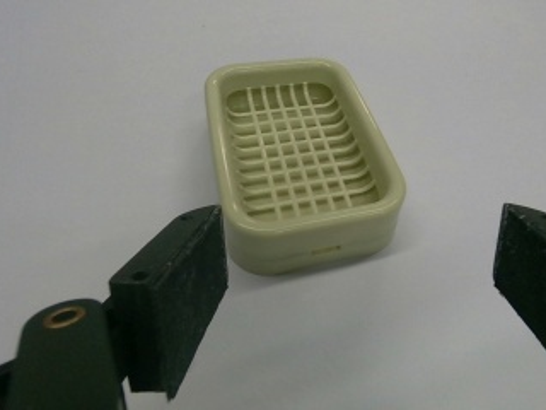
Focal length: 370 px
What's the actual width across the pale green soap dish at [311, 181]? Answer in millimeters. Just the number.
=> 84
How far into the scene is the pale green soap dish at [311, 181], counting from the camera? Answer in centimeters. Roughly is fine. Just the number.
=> 19
